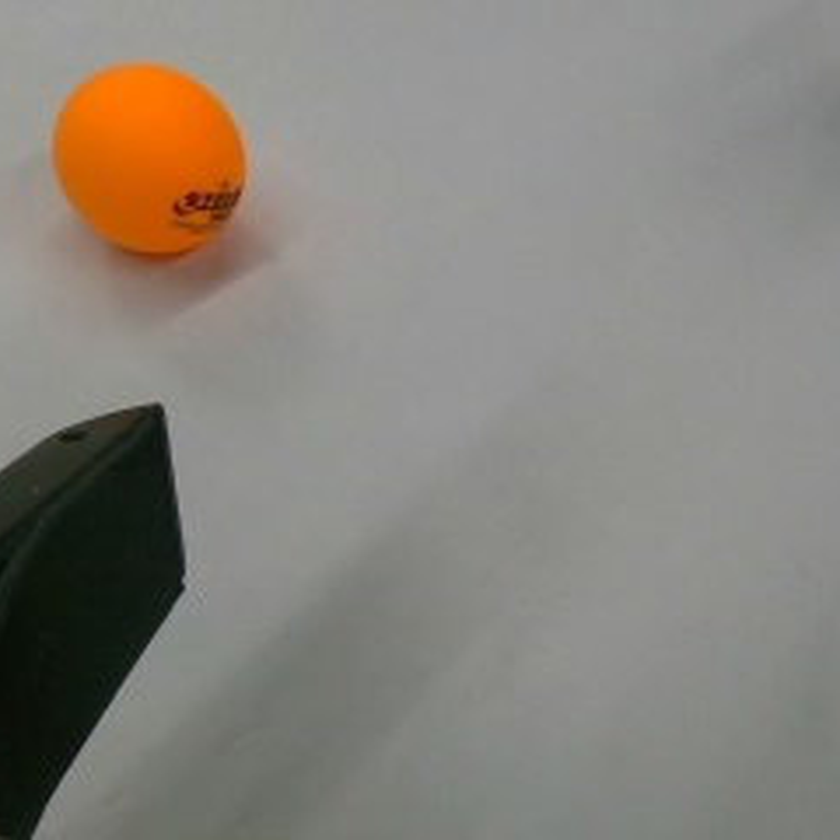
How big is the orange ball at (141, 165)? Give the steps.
Physical span: about 3.9 cm
Edges: (85, 222), (211, 96)
Span in the image = sqrt((211 - 85)^2 + (222 - 96)^2) = 178 px
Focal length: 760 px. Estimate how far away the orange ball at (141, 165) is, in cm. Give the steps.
Depth = focal length * physical span / span in the image = 760 * 3.9 / 178 = 16.7 cm
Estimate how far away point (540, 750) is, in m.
0.143
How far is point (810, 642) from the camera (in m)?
0.167
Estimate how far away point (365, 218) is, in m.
0.202
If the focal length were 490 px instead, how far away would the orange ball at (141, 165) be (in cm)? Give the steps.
Depth = focal length * physical span / span in the image = 490 * 3.9 / 178 = 10.7 cm
